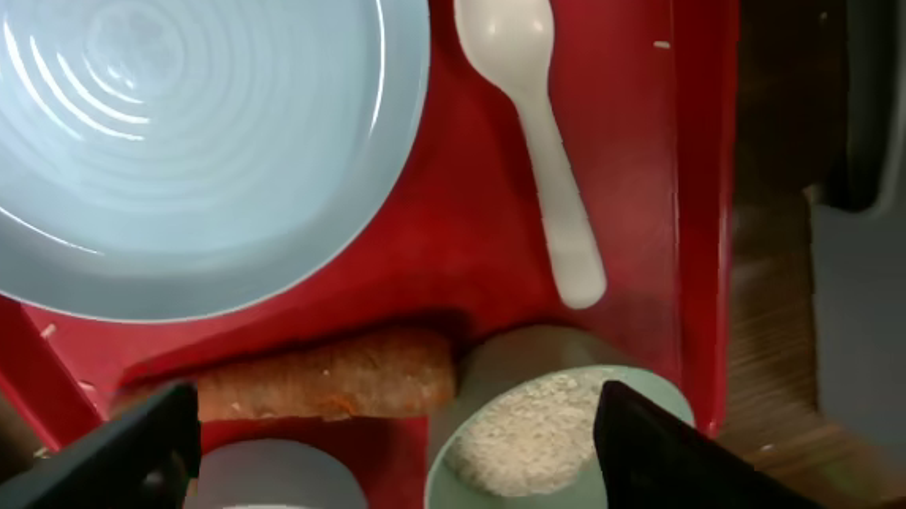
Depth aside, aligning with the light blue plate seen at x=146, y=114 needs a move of 8.7 cm left and 3.0 cm up.
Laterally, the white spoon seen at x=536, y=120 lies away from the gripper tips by 5.0 cm right.
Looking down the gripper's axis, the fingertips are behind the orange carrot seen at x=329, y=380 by 8.4 cm.
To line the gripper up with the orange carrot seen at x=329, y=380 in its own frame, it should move 2.8 cm left and 7.1 cm down.
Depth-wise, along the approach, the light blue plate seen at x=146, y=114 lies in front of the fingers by 10.3 cm.
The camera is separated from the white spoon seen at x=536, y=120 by 19.0 cm.
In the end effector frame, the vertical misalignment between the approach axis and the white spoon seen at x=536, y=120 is 2.4 cm up.
